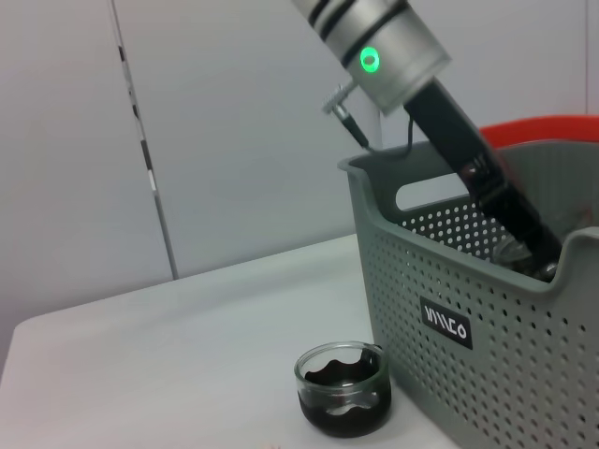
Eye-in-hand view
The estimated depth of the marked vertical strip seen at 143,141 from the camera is 32.3 in.
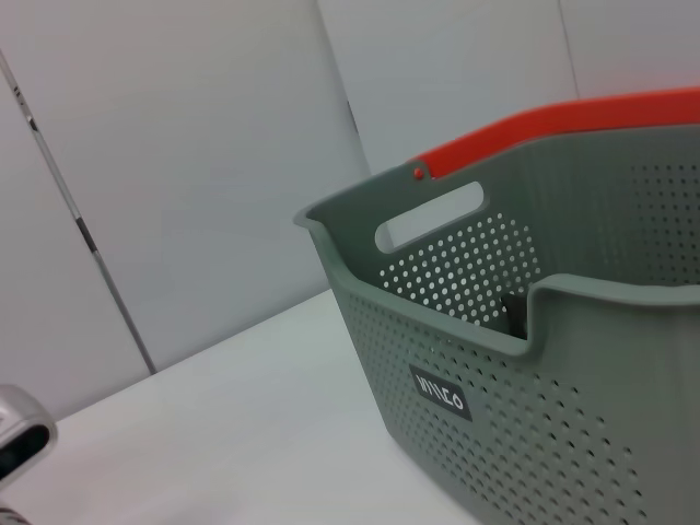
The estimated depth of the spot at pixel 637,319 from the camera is 8.6 in.
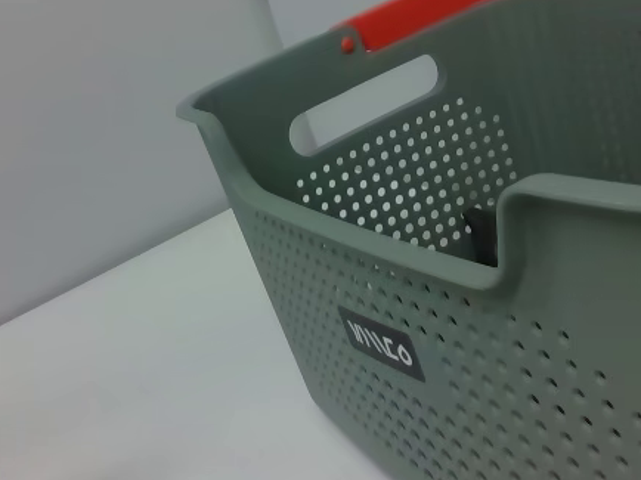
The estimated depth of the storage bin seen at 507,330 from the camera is 11.3 in.
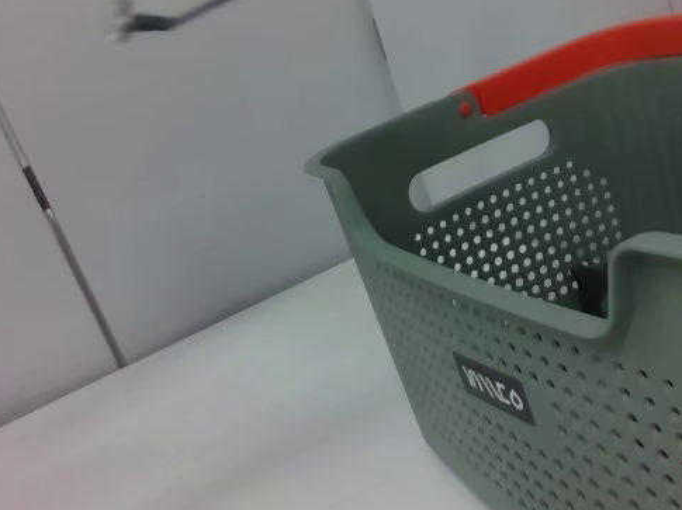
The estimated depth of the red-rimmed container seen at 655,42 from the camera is 21.0 in.
